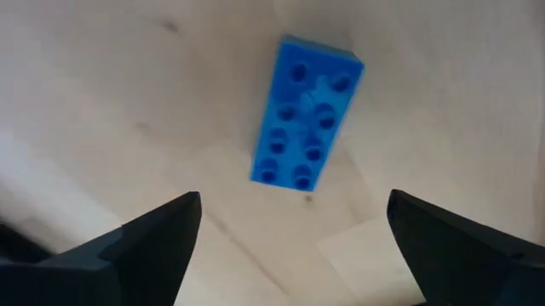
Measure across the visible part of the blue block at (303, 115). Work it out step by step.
True size ≈ 3.4 cm
Endpoints: (266, 106), (340, 125)
Size in pixels = √((340 − 266)² + (125 − 106)²) = 76 px
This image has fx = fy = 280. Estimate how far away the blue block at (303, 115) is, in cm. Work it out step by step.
Distance = focal length × true size / size in pixels = 280 × 3.4 / 76 = 12.5 cm
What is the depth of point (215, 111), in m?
0.143
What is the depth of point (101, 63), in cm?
13.1
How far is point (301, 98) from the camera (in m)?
0.116
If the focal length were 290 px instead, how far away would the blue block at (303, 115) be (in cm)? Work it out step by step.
Distance = focal length × true size / size in pixels = 290 × 3.4 / 76 = 13.0 cm
